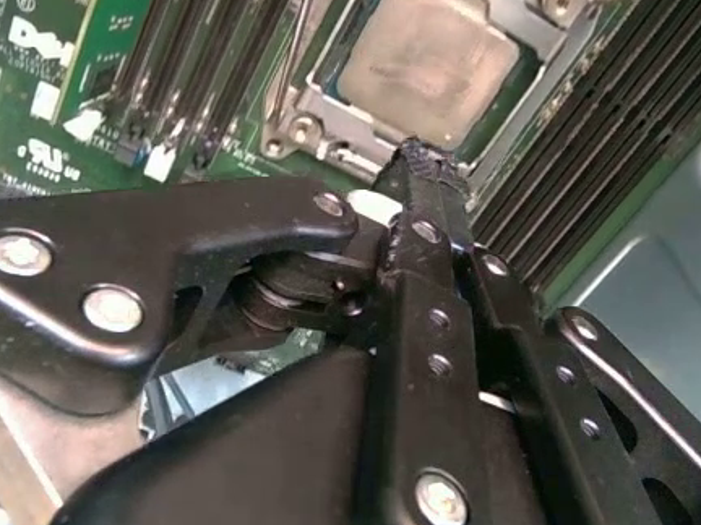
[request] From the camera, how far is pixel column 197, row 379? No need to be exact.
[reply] 288 mm.
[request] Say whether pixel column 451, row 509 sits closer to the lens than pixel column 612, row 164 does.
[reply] Yes.
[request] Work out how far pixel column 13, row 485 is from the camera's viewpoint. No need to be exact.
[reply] 65 mm.
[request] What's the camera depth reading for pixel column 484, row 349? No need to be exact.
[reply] 106 mm.
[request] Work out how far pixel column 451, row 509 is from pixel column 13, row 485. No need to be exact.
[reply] 43 mm.
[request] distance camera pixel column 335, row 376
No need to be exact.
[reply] 82 mm.
